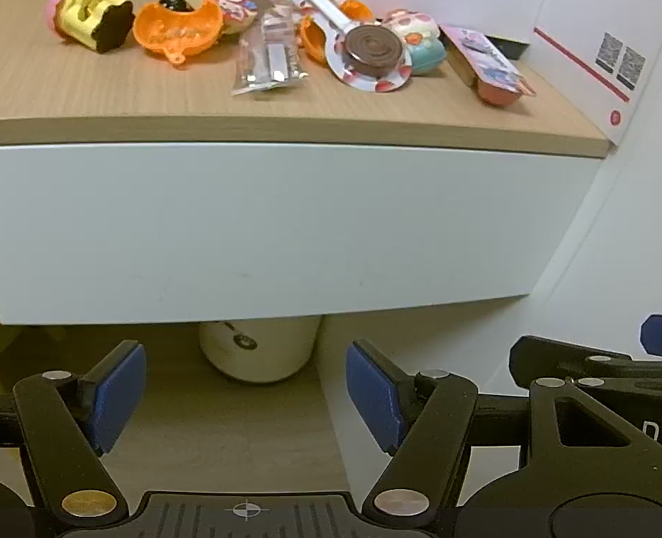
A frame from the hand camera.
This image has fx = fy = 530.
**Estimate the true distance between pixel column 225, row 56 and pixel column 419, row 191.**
Straight line: 16.2 cm.

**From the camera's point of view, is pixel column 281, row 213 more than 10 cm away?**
Yes

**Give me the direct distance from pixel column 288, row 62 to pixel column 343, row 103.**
About 4.3 cm apart.

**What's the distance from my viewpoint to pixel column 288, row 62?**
Close to 30.7 cm.

